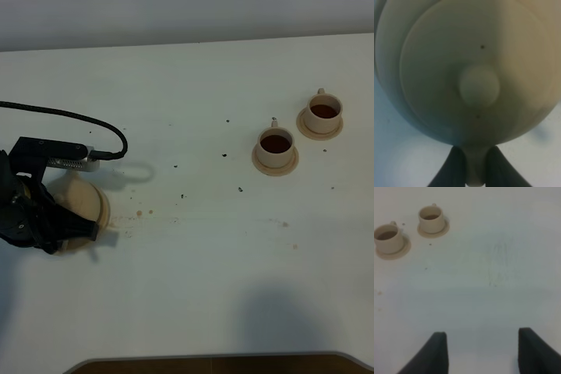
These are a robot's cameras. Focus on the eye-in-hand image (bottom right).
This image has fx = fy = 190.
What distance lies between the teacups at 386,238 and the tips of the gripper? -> ~42.3 cm
